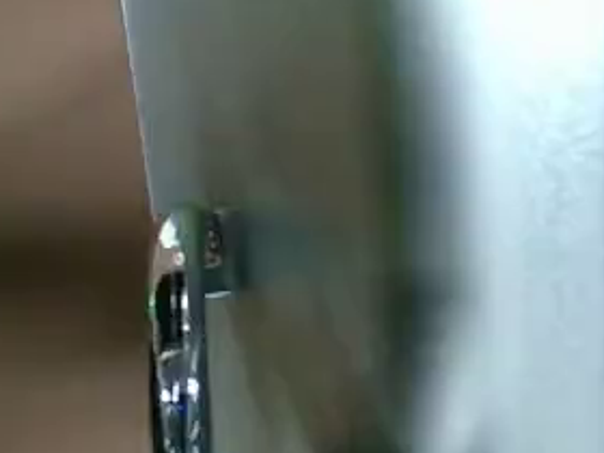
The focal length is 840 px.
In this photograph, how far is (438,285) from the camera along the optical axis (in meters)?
0.124

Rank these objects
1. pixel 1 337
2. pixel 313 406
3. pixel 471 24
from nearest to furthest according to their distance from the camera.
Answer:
1. pixel 471 24
2. pixel 313 406
3. pixel 1 337

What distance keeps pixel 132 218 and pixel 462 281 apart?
27.5 cm

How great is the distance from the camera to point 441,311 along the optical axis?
0.124 metres

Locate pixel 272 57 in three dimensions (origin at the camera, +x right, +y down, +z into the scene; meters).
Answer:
(-0.005, -0.029, 0.144)

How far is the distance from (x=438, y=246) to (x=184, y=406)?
0.053 m

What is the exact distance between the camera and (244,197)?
16.3 centimetres

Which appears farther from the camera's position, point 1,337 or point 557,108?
point 1,337

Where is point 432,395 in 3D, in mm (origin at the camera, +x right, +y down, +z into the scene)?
(19, 26, 128)

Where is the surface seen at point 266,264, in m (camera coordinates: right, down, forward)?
(-0.007, 0.007, 0.158)

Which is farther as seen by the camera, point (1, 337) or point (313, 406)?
point (1, 337)

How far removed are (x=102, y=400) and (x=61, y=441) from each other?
0.030 metres

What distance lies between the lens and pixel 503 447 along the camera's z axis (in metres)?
0.130

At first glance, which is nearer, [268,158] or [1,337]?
[268,158]

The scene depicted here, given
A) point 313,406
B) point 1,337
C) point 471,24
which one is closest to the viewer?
point 471,24

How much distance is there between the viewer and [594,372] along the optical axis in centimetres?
13.4

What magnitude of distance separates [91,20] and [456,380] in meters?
0.280

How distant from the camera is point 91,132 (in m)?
0.368

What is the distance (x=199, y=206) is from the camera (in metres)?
0.180

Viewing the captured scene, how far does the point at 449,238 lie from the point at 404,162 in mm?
13

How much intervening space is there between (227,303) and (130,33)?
78 mm

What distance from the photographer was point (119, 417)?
401mm

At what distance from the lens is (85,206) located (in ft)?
1.231
